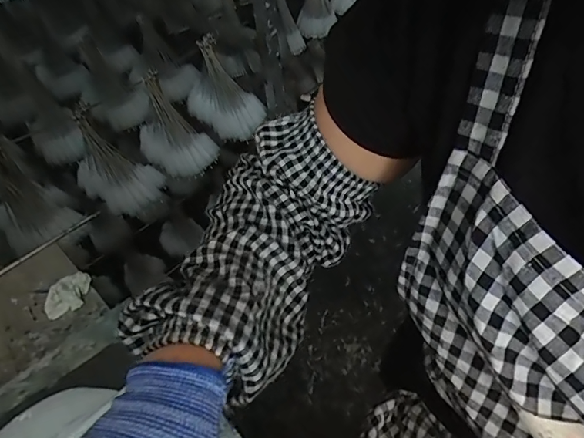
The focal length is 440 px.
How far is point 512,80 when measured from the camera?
207 millimetres

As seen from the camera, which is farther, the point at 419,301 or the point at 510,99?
the point at 419,301

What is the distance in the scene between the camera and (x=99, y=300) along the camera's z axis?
51.2cm

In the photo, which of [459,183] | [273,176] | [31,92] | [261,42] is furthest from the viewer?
[31,92]

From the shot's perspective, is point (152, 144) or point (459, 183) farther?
point (152, 144)

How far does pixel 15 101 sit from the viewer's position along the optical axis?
106.5 centimetres

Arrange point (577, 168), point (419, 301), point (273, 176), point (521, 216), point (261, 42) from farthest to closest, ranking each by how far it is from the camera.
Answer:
point (261, 42) → point (273, 176) → point (419, 301) → point (521, 216) → point (577, 168)

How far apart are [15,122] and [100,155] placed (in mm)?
590

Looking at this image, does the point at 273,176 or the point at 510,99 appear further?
the point at 273,176

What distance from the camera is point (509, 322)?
0.240 m

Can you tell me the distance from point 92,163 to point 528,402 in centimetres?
83.1

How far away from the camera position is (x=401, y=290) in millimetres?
331

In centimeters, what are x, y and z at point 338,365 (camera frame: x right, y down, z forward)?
(12.2, 38.4, 114.4)

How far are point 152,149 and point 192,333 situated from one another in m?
0.694

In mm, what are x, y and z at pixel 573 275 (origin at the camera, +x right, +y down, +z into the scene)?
(133, 27, 207)

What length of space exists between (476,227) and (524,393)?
10.1cm

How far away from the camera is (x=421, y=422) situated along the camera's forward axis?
42.3 cm

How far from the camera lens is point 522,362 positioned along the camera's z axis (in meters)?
0.247

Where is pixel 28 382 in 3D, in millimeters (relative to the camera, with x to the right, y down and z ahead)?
(-266, 164, 440)

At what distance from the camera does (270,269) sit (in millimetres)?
325

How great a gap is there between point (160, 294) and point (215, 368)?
6.1 cm

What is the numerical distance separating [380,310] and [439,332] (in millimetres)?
967

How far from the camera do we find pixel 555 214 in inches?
8.00
